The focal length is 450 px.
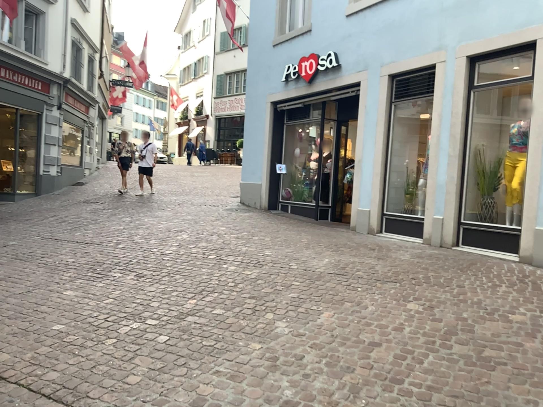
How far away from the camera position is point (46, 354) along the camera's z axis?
3.07 m

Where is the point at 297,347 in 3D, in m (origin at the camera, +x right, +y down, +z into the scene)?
(0.20, 0.98, 3.08)

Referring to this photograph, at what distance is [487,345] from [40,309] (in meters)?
3.55

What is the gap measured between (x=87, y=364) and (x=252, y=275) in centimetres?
212

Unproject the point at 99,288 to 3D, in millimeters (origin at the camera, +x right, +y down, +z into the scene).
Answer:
(-1648, 833, 4465)

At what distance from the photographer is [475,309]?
12.2ft

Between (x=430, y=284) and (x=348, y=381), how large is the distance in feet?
6.98

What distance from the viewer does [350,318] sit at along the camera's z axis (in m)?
3.59

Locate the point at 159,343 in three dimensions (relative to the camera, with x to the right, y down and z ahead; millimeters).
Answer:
(-763, 988, 3205)

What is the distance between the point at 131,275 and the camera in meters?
4.86

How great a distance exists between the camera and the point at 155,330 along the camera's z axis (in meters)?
3.43

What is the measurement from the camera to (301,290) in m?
4.28

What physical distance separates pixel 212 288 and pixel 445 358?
7.35 ft

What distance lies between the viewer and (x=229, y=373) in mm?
2752

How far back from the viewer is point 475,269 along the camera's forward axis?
492cm

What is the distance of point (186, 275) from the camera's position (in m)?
4.81
